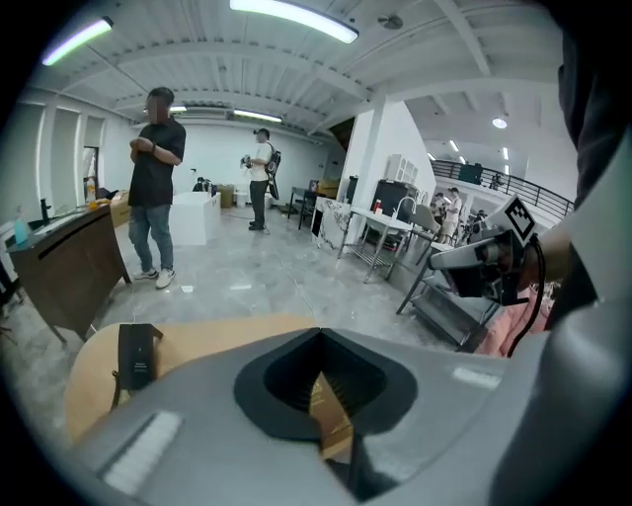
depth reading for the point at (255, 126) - 3.18 m
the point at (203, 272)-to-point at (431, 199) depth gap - 2.93 m
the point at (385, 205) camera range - 2.02 m
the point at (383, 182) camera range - 1.98 m
